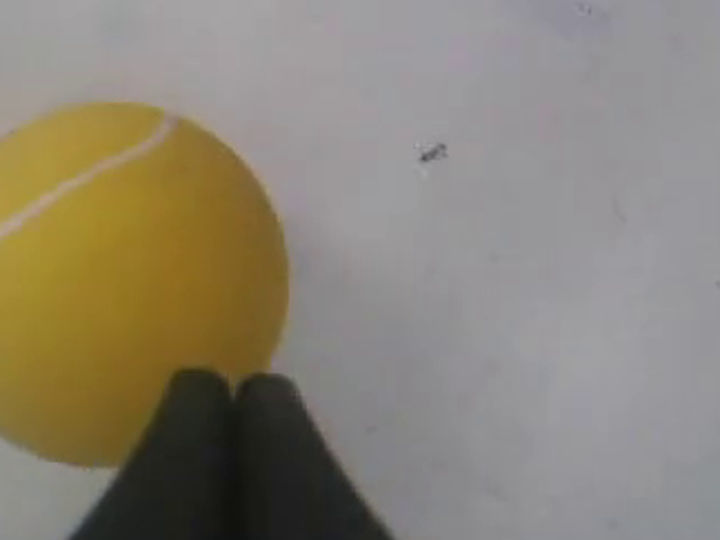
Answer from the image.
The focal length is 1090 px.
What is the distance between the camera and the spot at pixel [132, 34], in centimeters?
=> Approx. 21.0cm
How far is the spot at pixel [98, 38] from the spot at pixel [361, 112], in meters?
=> Approx. 0.062m
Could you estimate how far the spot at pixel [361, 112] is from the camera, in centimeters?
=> Approx. 24.0cm
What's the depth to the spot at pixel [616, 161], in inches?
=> Approx. 11.0in
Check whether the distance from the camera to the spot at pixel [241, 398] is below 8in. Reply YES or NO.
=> YES
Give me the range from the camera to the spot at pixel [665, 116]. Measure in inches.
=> Approx. 11.2in
